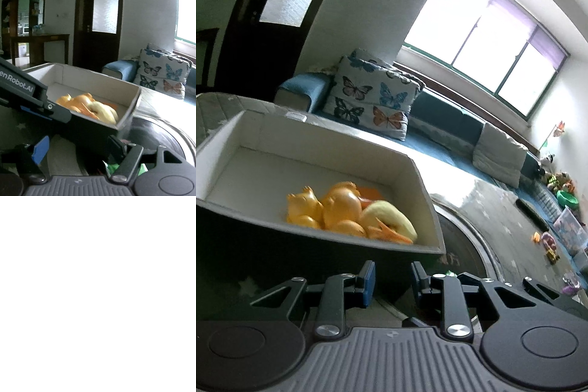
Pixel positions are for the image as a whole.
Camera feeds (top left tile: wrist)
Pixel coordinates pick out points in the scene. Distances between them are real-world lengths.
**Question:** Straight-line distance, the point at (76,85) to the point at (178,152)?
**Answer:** Best guess: 35 cm.

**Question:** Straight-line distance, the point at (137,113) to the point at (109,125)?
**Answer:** Best guess: 20 cm.

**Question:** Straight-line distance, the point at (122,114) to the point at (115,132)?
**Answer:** Best guess: 16 cm.

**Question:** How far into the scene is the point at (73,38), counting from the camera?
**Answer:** That's 236 cm.

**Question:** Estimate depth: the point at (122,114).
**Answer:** 35 cm from the camera.

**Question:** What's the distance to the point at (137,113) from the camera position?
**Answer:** Estimated at 38 cm.

